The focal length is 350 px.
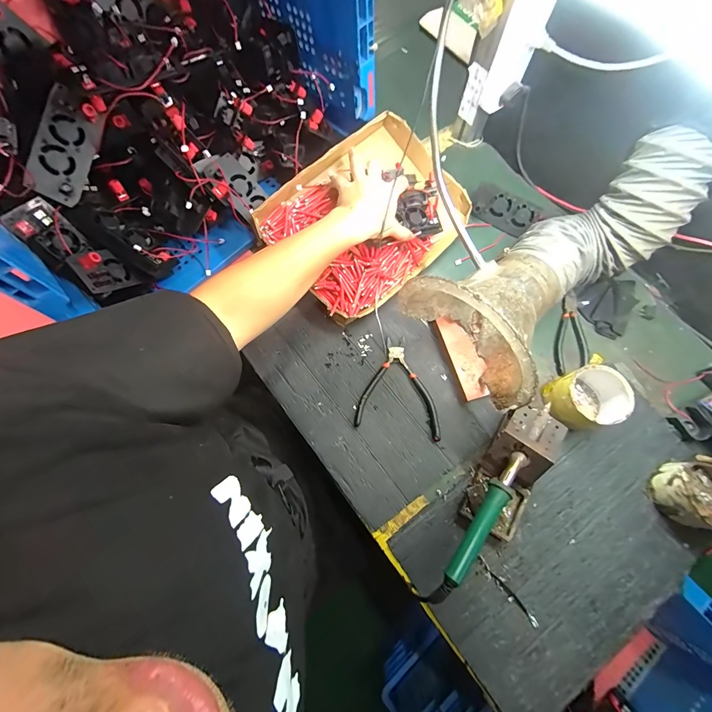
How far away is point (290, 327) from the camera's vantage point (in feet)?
1.868

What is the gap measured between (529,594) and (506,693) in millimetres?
110

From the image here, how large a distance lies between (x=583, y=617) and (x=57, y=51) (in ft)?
3.271

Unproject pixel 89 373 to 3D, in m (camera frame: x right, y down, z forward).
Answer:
(-0.161, 0.011, 0.211)

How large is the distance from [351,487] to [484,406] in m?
0.237

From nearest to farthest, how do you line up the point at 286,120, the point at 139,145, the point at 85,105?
the point at 85,105 → the point at 139,145 → the point at 286,120

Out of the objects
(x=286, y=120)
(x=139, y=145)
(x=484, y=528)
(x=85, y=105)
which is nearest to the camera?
(x=484, y=528)

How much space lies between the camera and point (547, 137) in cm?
60.4

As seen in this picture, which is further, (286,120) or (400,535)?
(286,120)

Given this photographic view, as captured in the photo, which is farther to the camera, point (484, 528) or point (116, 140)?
point (116, 140)

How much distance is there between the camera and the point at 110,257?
0.498 meters

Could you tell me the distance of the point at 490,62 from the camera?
0.546 meters

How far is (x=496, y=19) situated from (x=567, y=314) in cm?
43.4

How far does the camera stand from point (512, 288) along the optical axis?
0.444 meters

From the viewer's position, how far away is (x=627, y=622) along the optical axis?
43.3cm

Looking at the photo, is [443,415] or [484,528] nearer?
[484,528]

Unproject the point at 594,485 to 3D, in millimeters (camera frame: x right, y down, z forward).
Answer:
(343, 186, 501)

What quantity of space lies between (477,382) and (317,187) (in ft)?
1.338

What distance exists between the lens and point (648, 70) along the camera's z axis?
0.484m

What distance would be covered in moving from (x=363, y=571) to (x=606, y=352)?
548 millimetres

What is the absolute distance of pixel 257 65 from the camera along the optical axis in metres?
0.580

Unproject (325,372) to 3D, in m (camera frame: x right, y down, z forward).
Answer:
(-0.048, 0.026, 0.548)

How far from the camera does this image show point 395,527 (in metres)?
0.485
